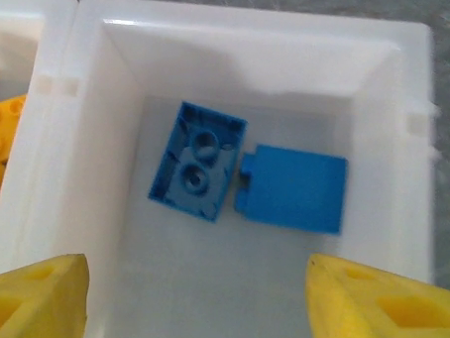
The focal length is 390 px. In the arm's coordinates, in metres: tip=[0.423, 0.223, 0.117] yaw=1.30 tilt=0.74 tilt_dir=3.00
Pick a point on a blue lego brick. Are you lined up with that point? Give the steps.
Blue lego brick: at (190, 182)
Where the gripper would land if lowered vertically: (222, 257)
Gap right in the image ≈ -0.012 m
Gap up in the image ≈ 0.033 m
Image right, in the arm's axes = (cos(yaw), sin(yaw)) = (cos(1.30), sin(1.30)) = (0.267, 0.964)
Image up, in the arm's axes = (-sin(yaw), cos(yaw)) = (-0.964, 0.267)
Move = gap right × image right + gap up × image up = -0.012 × (0.267, 0.964) + 0.033 × (-0.964, 0.267) = (-0.035, -0.003) m
Goal = tip + move = (0.423, 0.223) + (-0.035, -0.003) = (0.388, 0.220) m
Length of the move = √((-0.035)² + (-0.003)²) = 0.035 m
Lined up (within 0.02 m)? 0.035 ≥ 0.02, so no
